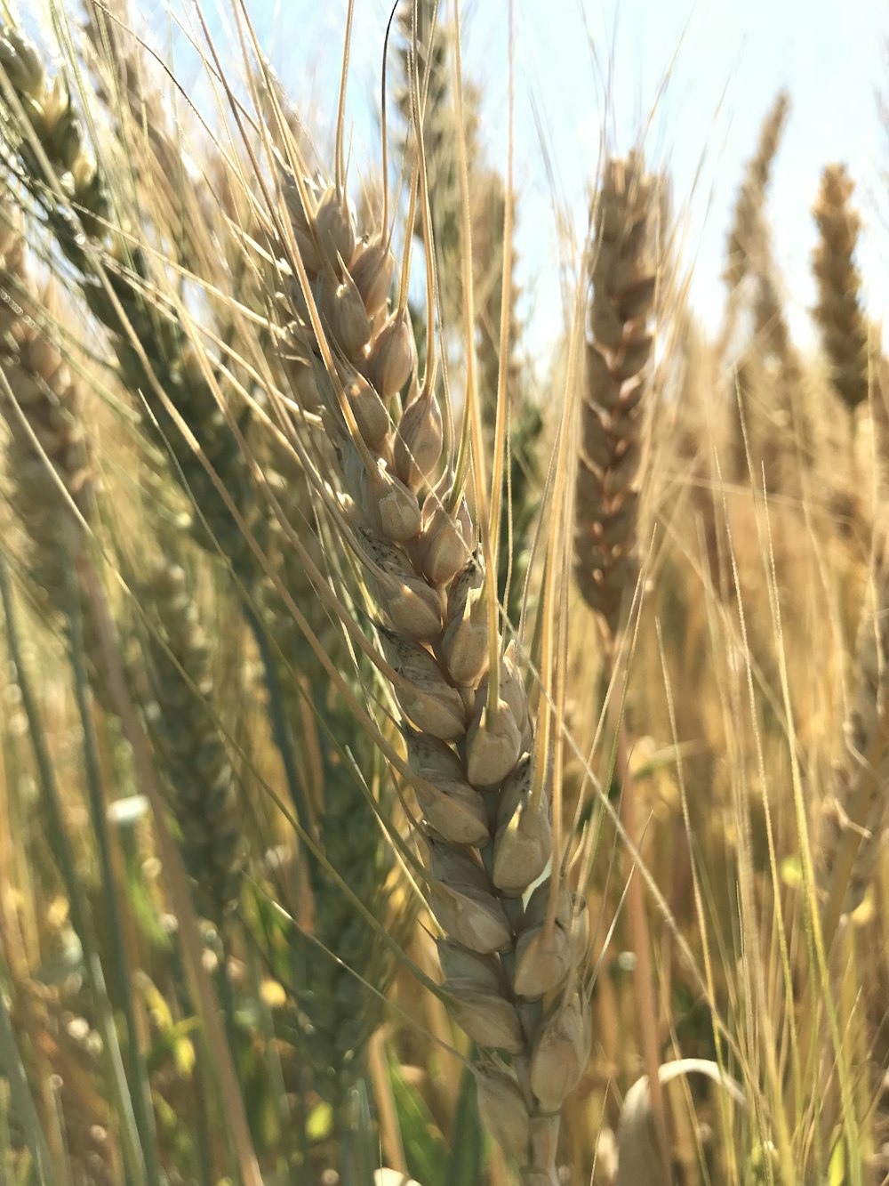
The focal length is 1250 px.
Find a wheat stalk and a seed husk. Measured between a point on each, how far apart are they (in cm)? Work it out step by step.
Wheat stalk: at (446, 680), depth ≈ 11.5 cm
Seed husk: at (561, 1053), depth ≈ 11.3 cm
Offset across the image ≈ 3.5 cm
Depth offset = 11.5 - 11.3 = 0.2 cm
Total distance = √(offset across the image² + depth offset²) = √(3.5² + 0.2²) = 3.5 cm
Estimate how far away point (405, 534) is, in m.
0.11
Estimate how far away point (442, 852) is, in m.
0.12
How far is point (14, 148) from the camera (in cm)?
14.7
